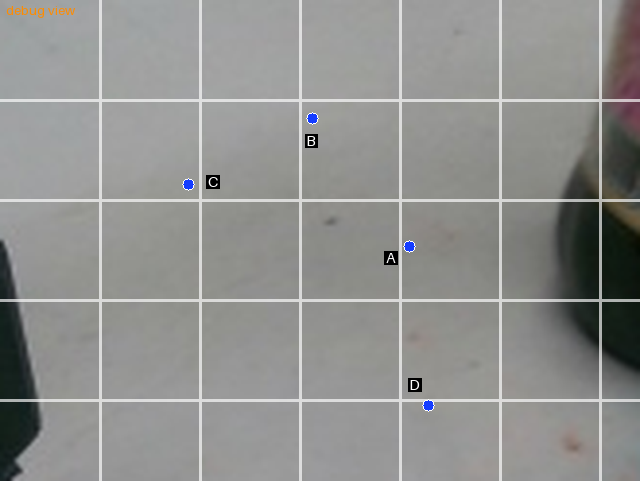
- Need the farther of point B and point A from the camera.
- Farther: point B
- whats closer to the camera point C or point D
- The nearer one is point D.
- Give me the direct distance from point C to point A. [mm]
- Close to 60 mm.
